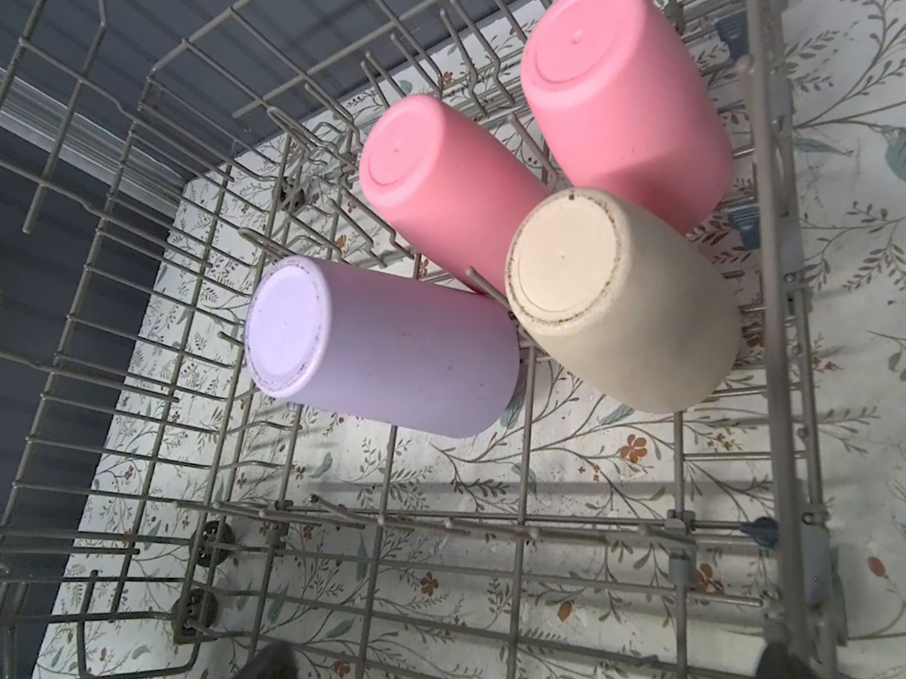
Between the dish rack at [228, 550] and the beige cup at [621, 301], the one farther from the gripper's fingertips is the dish rack.
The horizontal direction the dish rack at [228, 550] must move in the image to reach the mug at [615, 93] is right.
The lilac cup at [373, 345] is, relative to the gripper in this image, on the left.
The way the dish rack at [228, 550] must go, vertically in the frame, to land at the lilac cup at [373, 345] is up.
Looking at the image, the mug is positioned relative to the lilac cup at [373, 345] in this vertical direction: up.
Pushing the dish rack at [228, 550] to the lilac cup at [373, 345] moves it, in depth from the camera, closer
